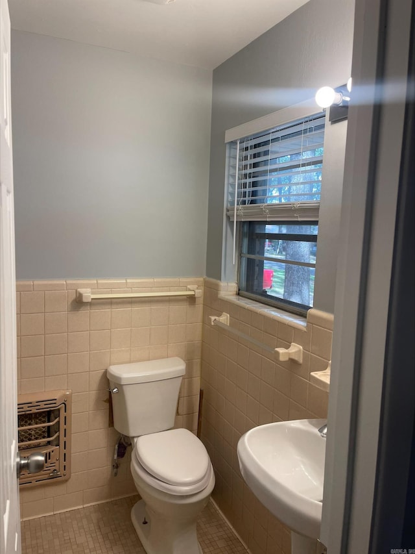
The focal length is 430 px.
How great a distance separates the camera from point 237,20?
1945mm

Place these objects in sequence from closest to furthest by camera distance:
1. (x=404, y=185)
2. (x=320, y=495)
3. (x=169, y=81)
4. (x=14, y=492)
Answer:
(x=404, y=185) → (x=14, y=492) → (x=320, y=495) → (x=169, y=81)

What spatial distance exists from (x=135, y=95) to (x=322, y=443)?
195cm

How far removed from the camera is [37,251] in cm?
224

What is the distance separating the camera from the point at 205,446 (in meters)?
2.68

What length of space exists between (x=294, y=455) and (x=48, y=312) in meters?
1.43

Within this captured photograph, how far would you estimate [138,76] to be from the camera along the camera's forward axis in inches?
93.0

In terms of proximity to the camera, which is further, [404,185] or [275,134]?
[275,134]

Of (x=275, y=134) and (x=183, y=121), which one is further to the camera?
(x=183, y=121)

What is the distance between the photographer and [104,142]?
2.33m

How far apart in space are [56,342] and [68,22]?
156 cm

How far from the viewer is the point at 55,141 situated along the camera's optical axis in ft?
7.30

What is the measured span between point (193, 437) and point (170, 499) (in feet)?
1.32

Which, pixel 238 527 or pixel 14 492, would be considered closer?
pixel 14 492

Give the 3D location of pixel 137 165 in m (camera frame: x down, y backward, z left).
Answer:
(-0.62, -2.42, 0.39)

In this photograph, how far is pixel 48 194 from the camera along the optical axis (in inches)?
88.0

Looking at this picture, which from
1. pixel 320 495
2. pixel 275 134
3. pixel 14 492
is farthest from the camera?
pixel 275 134

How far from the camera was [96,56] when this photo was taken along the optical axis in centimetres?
226

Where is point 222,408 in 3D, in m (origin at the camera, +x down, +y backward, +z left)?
(0.75, -2.47, -0.08)

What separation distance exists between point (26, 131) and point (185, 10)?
0.96 meters

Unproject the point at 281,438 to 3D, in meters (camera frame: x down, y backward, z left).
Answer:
(0.58, -1.57, -0.27)

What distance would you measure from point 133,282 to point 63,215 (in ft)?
1.71

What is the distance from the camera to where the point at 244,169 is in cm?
237
